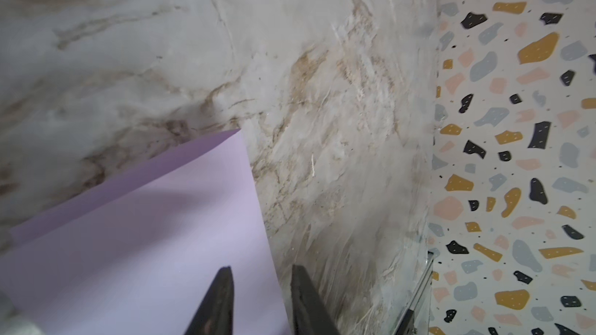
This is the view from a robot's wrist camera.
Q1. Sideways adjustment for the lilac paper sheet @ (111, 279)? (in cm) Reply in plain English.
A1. 6.1 centimeters to the left, more or less.

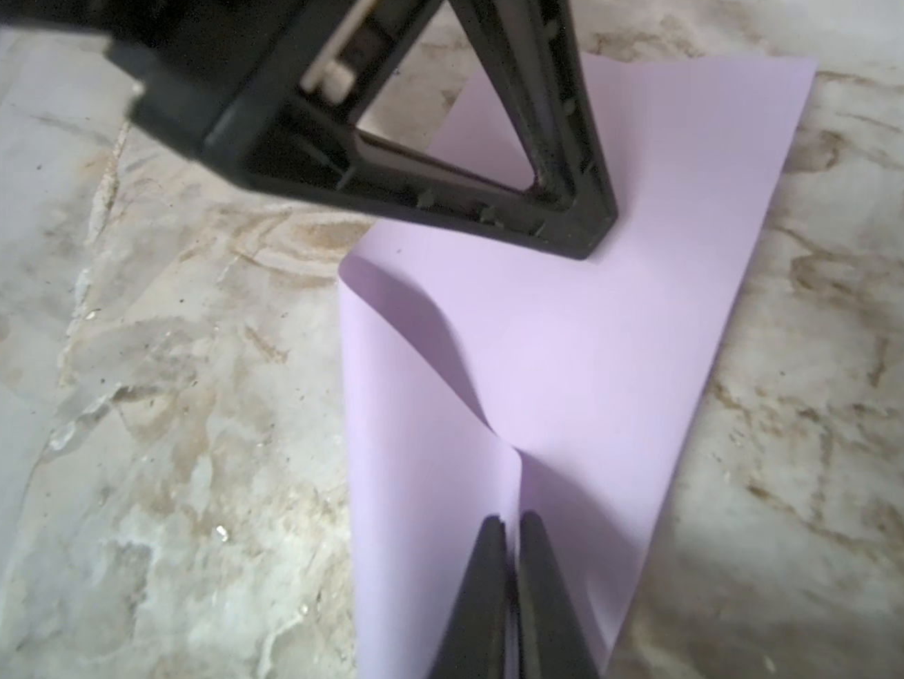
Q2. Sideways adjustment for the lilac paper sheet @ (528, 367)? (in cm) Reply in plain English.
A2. 0.5 centimeters to the right, more or less.

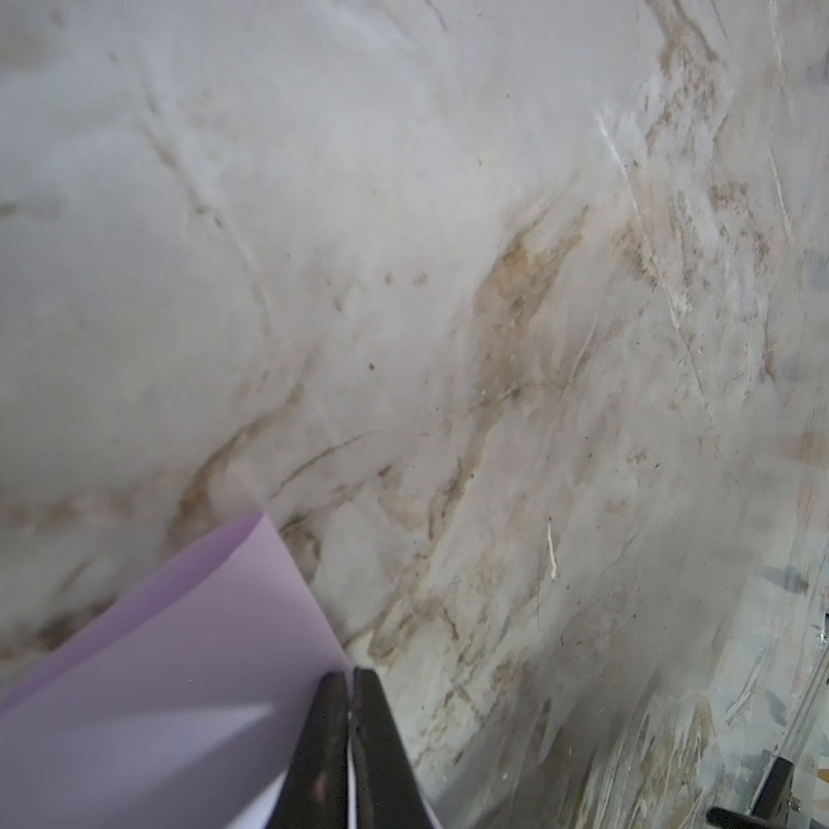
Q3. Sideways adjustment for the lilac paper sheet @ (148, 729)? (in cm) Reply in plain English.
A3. 3.2 centimeters to the left, more or less.

